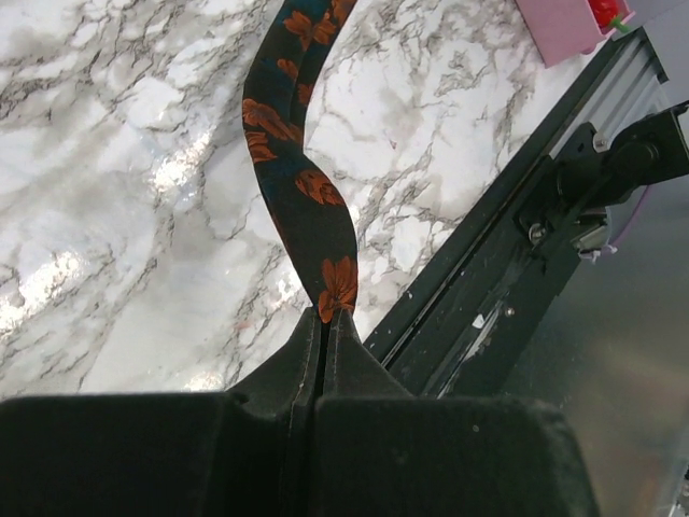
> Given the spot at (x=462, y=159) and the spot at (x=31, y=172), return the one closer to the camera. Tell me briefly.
The closer one is the spot at (x=31, y=172).
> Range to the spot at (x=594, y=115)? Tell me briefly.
It's roughly 0.564 meters from the lens.
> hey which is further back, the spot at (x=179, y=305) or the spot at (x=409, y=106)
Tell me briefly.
The spot at (x=409, y=106), it's more distant.
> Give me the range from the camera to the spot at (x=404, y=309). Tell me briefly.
The depth is 0.406 meters.
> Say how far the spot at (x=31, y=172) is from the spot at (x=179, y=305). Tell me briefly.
About 0.128 meters.
